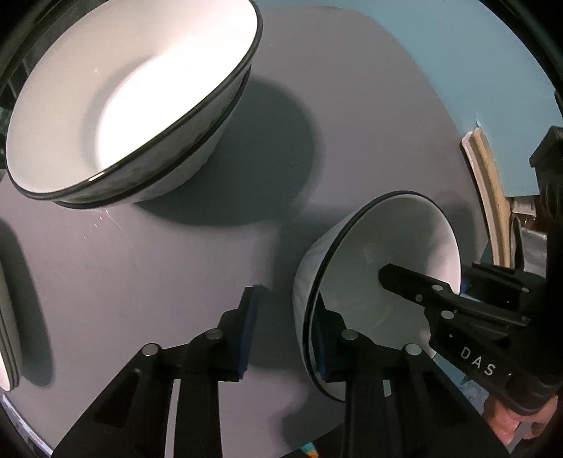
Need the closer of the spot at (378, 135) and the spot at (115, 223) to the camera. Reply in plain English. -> The spot at (115, 223) is closest.
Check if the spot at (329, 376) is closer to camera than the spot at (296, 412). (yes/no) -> Yes.
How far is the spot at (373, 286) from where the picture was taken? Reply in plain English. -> Roughly 135 mm from the viewpoint.
